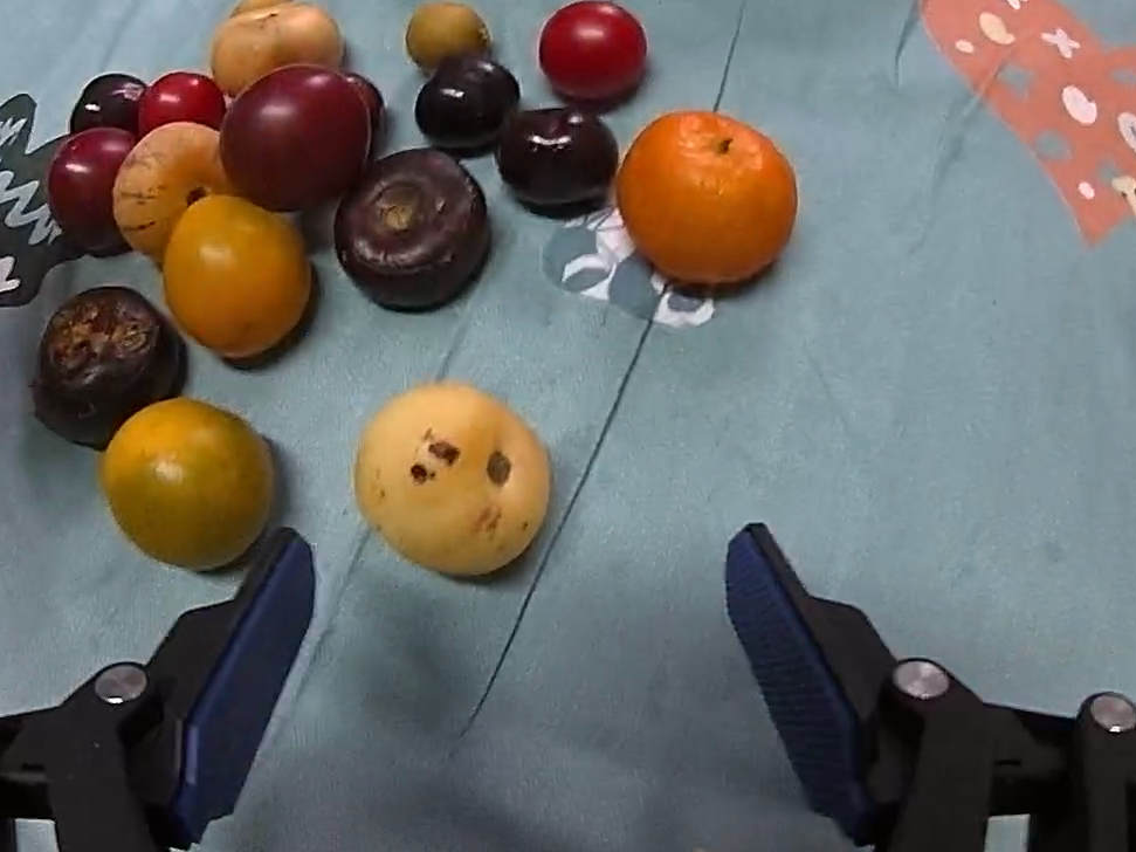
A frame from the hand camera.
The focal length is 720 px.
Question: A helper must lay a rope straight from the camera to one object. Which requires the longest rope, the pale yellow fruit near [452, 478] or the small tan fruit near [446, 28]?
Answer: the small tan fruit

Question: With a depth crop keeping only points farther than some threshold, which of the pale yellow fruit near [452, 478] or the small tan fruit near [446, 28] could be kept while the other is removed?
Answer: the small tan fruit

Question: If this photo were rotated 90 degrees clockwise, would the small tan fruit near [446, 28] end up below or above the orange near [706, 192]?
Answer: above

